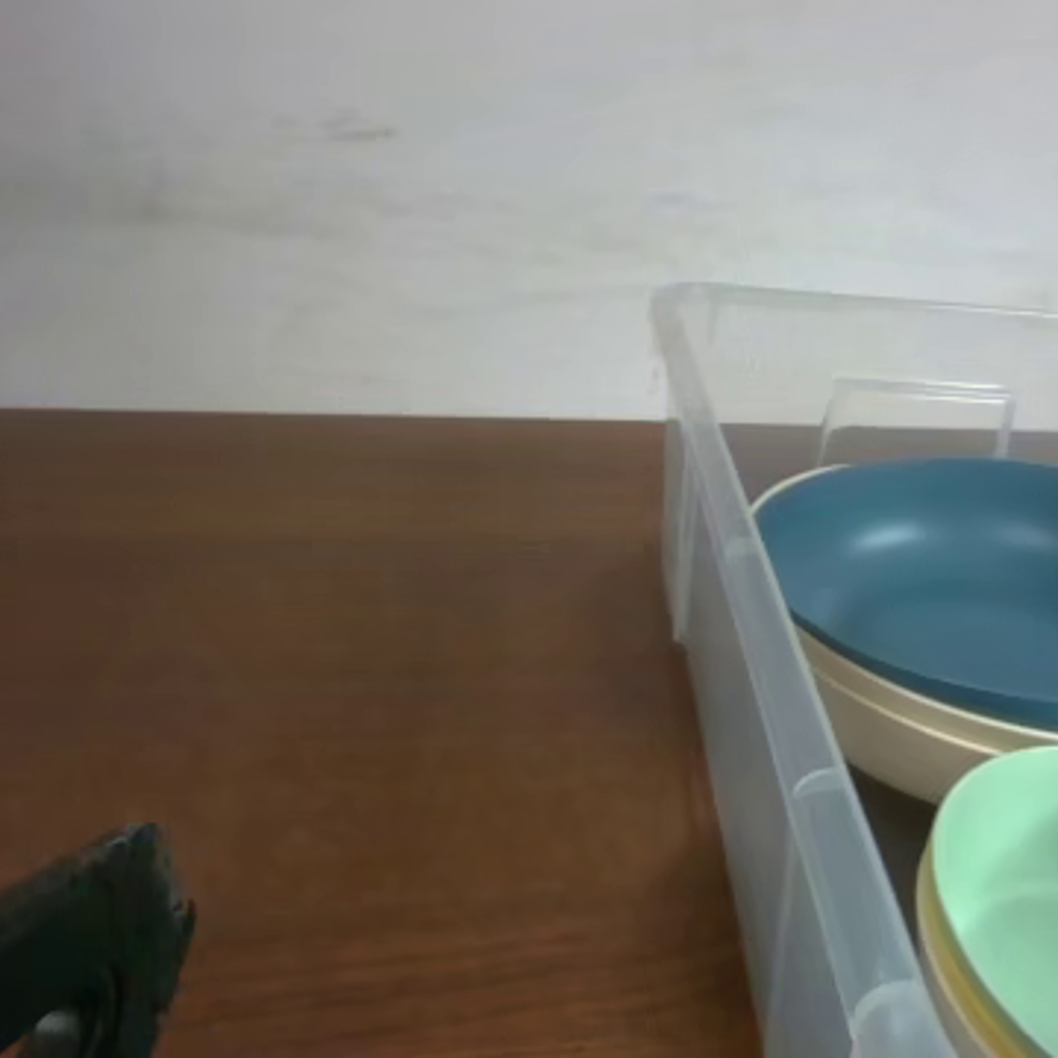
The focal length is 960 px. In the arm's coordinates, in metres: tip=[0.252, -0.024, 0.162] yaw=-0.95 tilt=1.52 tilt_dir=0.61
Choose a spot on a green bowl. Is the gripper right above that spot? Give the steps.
Green bowl: at (1027, 812)
Going straight down, the gripper lands: below the image
Gap right in the image ≈ 0.120 m
Gap up in the image ≈ 0.132 m
Image right, in the arm's axes = (cos(yaw), sin(yaw)) = (cos(-0.95), sin(-0.95)) = (0.582, -0.813)
Image up, in the arm's axes = (-sin(yaw), cos(yaw)) = (0.813, 0.582)
Move = gap right · image right + gap up · image up = 0.120 · (0.582, -0.813) + 0.132 · (0.813, 0.582) = (0.177, -0.021) m
New position = tip + move = (0.252, -0.024) + (0.177, -0.021) = (0.429, -0.045) m
Length of the move = √(0.177² + (-0.021)²) = 0.178 m
Lined up (within 0.02 m)? 0.178 ≥ 0.02, so no
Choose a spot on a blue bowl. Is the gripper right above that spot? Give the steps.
Blue bowl: at (1027, 586)
Going straight down, the gripper lands: below the image
Gap right in the image ≈ 0.187 m
Gap up in the image ≈ 0.301 m
Image right, in the arm's axes = (cos(yaw), sin(yaw)) = (cos(-0.95), sin(-0.95)) = (0.582, -0.813)
Image up, in the arm's axes = (-sin(yaw), cos(yaw)) = (0.813, 0.582)
Move = gap right · image right + gap up · image up = 0.187 · (0.582, -0.813) + 0.301 · (0.813, 0.582) = (0.354, 0.023) m
New position = tip + move = (0.252, -0.024) + (0.354, 0.023) = (0.606, -0.001) m
Length of the move = √(0.354² + 0.023²) = 0.355 m
Lined up (within 0.02 m)? 0.355 ≥ 0.02, so no
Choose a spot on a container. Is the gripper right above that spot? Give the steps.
Container: at (815, 377)
Going straight down, the gripper lands: below the image
Gap right in the image ≈ 0.089 m
Gap up in the image ≈ 0.378 m
Image right, in the arm's axes = (cos(yaw), sin(yaw)) = (cos(-0.95), sin(-0.95)) = (0.582, -0.813)
Image up, in the arm's axes = (-sin(yaw), cos(yaw)) = (0.813, 0.582)
Move = gap right · image right + gap up · image up = 0.089 · (0.582, -0.813) + 0.378 · (0.813, 0.582) = (0.359, 0.148) m
New position = tip + move = (0.252, -0.024) + (0.359, 0.148) = (0.611, 0.124) m
Length of the move = √(0.359² + 0.148²) = 0.388 m
Lined up (within 0.02 m)? 0.388 ≥ 0.02, so no
